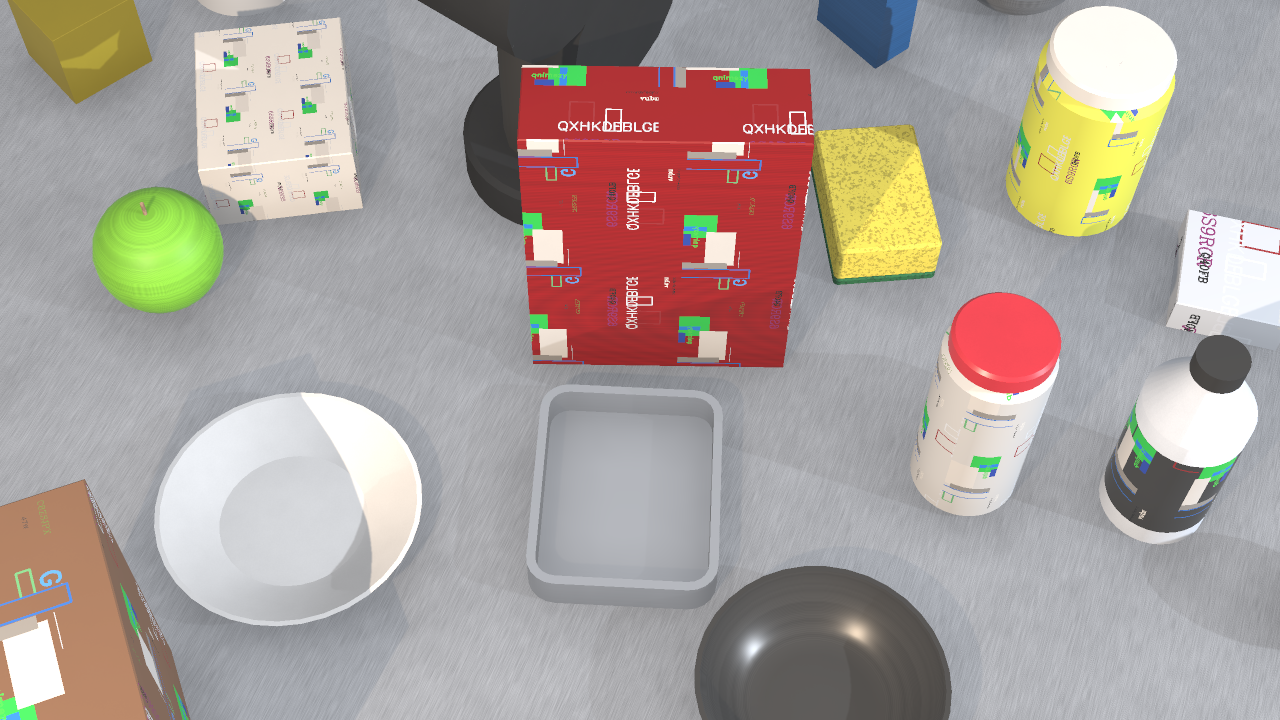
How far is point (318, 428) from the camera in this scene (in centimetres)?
109.4

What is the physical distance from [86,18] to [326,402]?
0.342m

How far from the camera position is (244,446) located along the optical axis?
108.8 centimetres

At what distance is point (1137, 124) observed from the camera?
1101 millimetres

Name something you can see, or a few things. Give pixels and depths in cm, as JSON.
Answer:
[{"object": "tray", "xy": [626, 497], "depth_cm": 108.0}, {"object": "box", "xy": [276, 121], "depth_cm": 117.2}]

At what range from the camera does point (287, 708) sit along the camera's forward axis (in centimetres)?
100.6

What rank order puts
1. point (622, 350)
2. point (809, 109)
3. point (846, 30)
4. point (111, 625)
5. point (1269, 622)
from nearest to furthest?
1. point (111, 625)
2. point (809, 109)
3. point (1269, 622)
4. point (622, 350)
5. point (846, 30)

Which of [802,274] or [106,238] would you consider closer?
[106,238]

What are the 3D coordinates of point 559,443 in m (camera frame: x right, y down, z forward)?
(-0.050, 0.052, 1.101)

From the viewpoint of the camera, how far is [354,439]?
109.0 centimetres

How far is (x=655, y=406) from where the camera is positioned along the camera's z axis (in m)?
1.106

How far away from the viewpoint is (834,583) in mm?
1022

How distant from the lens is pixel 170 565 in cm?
103.0

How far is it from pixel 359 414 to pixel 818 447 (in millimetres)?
285

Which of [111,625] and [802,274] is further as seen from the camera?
[802,274]

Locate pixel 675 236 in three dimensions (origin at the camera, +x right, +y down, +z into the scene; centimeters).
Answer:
(2.1, -7.1, 102.4)

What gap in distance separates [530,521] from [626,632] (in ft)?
0.283

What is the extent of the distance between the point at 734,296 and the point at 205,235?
1.109 feet
